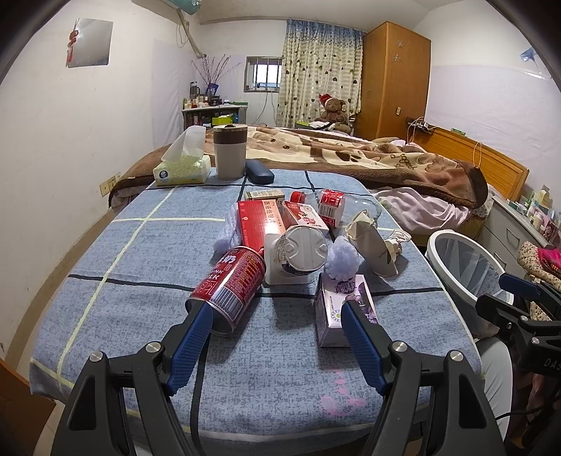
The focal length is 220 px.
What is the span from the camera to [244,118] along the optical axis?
235.7cm

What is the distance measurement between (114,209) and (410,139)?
2420mm

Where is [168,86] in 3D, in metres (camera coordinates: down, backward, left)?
(-1.640, -1.544, 1.120)

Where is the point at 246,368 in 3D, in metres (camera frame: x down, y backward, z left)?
(0.106, -0.165, 0.028)

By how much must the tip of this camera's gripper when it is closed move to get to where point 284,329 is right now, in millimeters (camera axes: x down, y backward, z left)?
(48, -72, -6)

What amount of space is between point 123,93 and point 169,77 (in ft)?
2.610

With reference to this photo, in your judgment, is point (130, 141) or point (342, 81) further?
point (342, 81)

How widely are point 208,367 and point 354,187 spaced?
0.523m

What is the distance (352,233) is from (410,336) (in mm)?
139

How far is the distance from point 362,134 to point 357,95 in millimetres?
565

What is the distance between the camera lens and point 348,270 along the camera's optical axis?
0.201 meters

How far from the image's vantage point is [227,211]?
38.0 cm

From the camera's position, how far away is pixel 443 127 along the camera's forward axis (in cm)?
134.6

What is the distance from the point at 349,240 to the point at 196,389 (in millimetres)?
222

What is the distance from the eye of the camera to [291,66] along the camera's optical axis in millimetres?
1975

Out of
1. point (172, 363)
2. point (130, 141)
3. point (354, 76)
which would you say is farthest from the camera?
point (354, 76)

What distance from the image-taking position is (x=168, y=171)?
0.454 meters

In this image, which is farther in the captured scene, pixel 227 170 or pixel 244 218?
pixel 227 170

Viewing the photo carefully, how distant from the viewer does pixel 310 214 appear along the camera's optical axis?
32.3 cm

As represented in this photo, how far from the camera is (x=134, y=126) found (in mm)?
1256

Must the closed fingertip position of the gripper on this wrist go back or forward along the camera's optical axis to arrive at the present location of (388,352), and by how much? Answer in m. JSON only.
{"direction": "back", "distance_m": 0.062}

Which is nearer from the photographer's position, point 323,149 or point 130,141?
point 323,149

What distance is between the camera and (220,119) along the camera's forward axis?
208.8 centimetres

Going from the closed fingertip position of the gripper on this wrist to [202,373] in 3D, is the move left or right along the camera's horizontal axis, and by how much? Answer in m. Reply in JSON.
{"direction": "left", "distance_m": 0.065}

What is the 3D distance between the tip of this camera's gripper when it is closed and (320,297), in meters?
0.085

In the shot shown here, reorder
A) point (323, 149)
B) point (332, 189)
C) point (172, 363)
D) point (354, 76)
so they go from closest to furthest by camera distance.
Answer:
point (172, 363) → point (332, 189) → point (323, 149) → point (354, 76)

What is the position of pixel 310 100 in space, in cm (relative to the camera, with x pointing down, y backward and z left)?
(-184.7, -226.0, -41.1)
